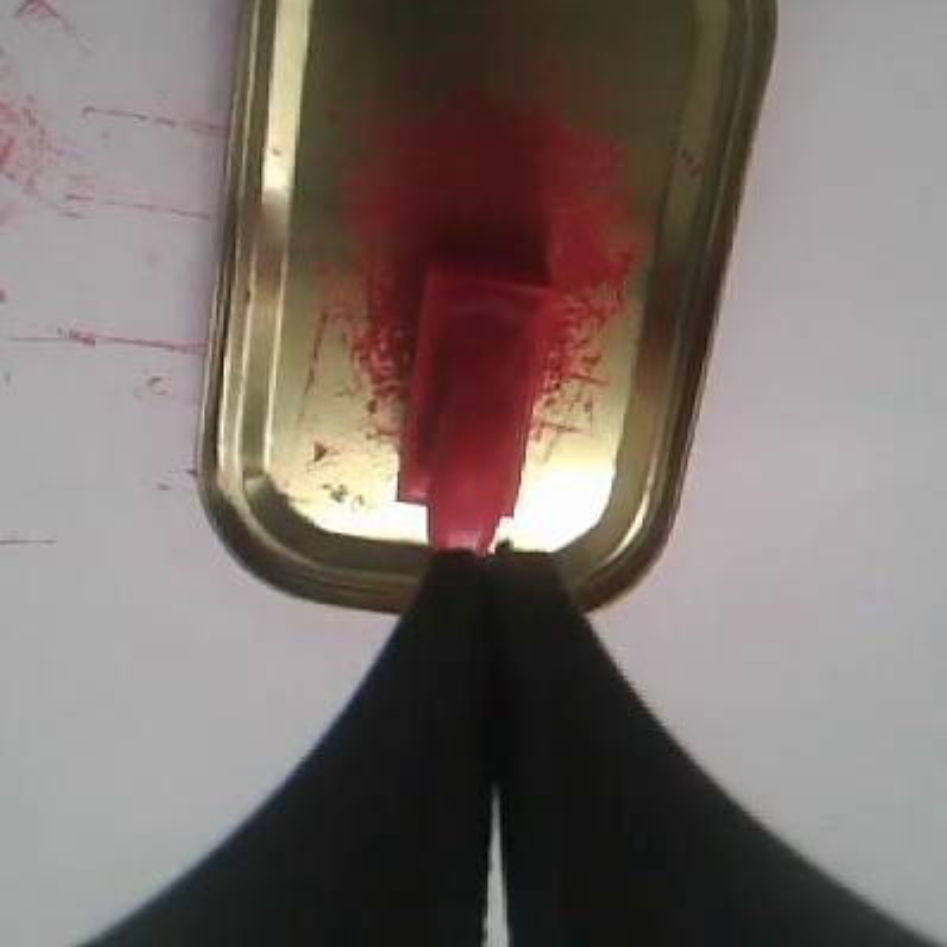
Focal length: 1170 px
how far r the fingers from the stamp near (477, 400)
In m, please. A rough figure will do. Answer in JSON.
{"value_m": 0.07}
